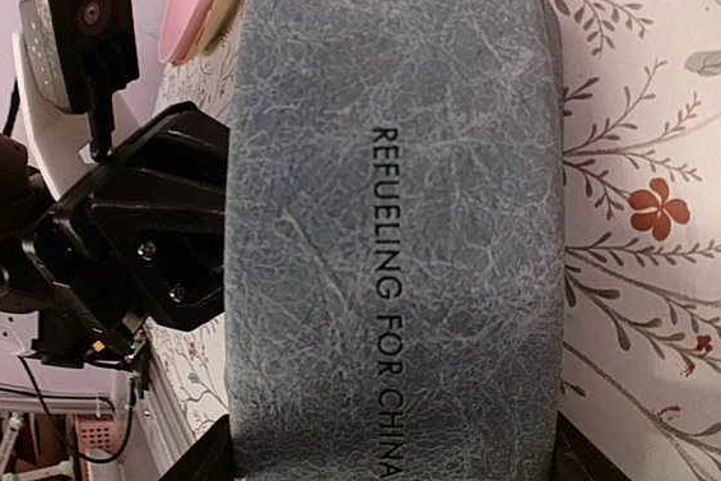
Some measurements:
Report the horizontal and vertical correction that brings the gripper in line with the pink plate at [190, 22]. Use a full sentence.
Answer: You point straight at the pink plate after moving 6.2 inches to the left and 3.9 inches up.
How far must I push the gripper forward so the fingertips line up with the pink plate? Use a full sentence.
Answer: Counting only the direction the gripper points, the pink plate is ahead of the jaw tips by 11.2 inches.
